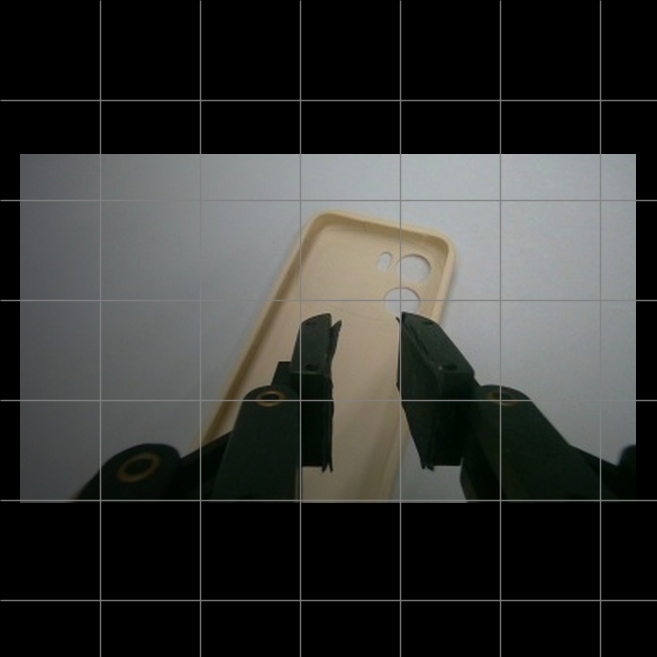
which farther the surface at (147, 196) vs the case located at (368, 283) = The surface at (147, 196)
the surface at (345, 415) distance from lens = 15.4 cm
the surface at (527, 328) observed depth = 16.4 cm
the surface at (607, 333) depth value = 16.0 cm
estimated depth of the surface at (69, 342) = 18.2 cm
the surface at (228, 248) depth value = 20.2 cm
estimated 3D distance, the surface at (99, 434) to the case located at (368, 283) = 14.6 cm
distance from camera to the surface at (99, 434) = 15.9 cm
